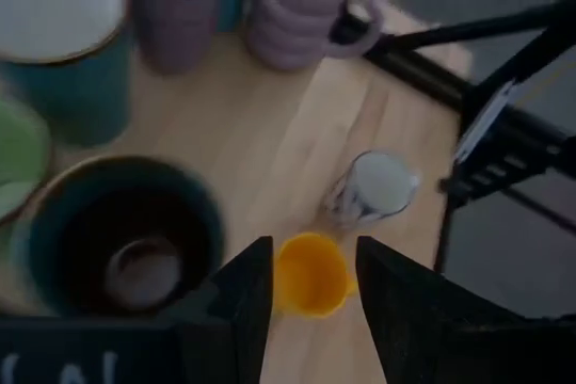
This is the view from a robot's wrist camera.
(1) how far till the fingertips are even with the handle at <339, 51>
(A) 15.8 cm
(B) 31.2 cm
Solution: (B) 31.2 cm
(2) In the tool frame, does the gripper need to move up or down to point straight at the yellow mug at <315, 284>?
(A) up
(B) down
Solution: (B) down
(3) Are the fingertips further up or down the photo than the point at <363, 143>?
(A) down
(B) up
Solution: (A) down
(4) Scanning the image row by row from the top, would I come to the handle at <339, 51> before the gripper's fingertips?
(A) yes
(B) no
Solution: (A) yes
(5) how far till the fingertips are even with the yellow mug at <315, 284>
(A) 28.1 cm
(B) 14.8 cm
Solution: (A) 28.1 cm
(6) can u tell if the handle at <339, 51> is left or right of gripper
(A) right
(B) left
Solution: (A) right
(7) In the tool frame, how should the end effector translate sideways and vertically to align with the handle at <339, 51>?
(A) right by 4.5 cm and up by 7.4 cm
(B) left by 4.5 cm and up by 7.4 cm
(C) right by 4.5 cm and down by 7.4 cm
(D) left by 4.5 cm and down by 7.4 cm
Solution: (A) right by 4.5 cm and up by 7.4 cm
